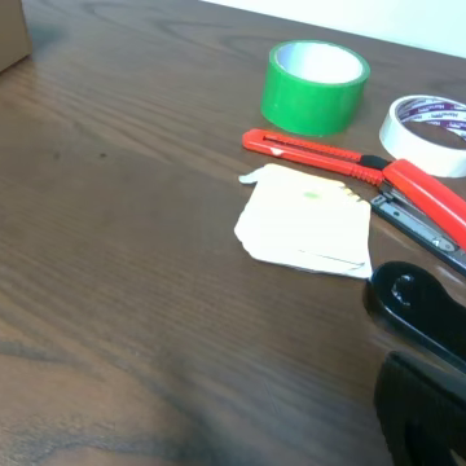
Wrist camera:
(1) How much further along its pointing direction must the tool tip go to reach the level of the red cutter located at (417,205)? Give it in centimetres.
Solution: Roughly 19.2 centimetres.
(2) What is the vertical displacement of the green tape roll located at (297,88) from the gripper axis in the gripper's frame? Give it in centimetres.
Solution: A correction of 3.4 centimetres up.
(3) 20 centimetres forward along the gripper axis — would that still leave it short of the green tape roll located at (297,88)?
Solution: yes
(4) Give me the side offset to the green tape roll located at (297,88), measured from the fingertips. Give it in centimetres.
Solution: Probably 10.2 centimetres to the right.
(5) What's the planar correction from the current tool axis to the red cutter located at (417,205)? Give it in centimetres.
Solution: The gripper should go 16.2 centimetres to the right and 2.9 centimetres down.
